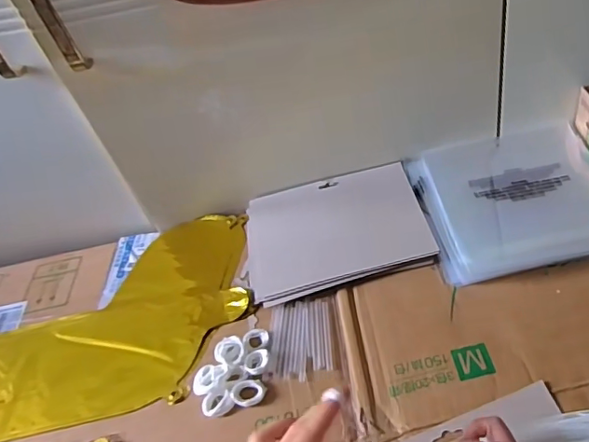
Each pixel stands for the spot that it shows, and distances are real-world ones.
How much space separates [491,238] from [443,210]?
69 mm

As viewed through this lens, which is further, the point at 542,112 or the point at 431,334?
the point at 542,112

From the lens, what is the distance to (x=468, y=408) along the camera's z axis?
433 millimetres

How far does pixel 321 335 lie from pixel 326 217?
15.9cm

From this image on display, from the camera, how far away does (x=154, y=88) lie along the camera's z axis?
617 mm

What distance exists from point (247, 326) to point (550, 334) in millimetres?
302

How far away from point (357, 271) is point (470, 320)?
0.135 metres

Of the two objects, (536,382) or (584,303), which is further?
(584,303)

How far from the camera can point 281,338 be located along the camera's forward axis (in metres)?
0.533

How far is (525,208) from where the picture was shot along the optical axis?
0.560m

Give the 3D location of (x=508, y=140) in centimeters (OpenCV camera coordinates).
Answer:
(28.5, -10.8, 66.3)

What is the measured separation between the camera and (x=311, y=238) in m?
0.616

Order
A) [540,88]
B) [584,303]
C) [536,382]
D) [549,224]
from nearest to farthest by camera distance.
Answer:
[536,382]
[584,303]
[549,224]
[540,88]

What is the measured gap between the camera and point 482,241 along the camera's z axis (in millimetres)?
541

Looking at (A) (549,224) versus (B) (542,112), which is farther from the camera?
(B) (542,112)

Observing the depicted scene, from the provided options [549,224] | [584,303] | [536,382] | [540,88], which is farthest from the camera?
[540,88]

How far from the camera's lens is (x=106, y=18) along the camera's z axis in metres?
0.547

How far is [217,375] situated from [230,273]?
5.44 inches

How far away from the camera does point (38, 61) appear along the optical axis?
567mm

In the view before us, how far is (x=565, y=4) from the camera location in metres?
0.597

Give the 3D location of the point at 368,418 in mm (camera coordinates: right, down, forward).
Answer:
(66, 173, 452)

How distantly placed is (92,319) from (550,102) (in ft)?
2.012

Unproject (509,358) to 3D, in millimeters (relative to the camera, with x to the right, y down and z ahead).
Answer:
(197, 127, 453)
